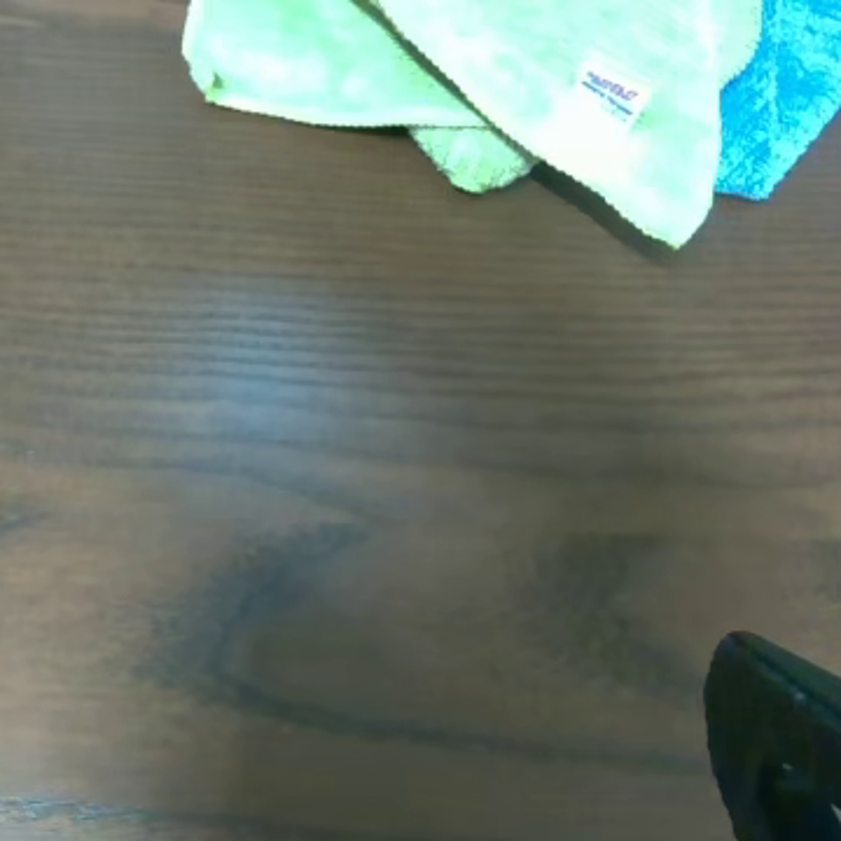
Query: You're looking through the wrist camera. How would you move to aim straight at the blue cloth at (x=825, y=36)?
Result: right: 174 mm / up: 84 mm
Query: whats the distance gripper tips -> the white tag at (x=606, y=85)
Result: 193 mm
Query: depth from camera for the blue cloth at (x=825, y=36)
Result: 264 mm
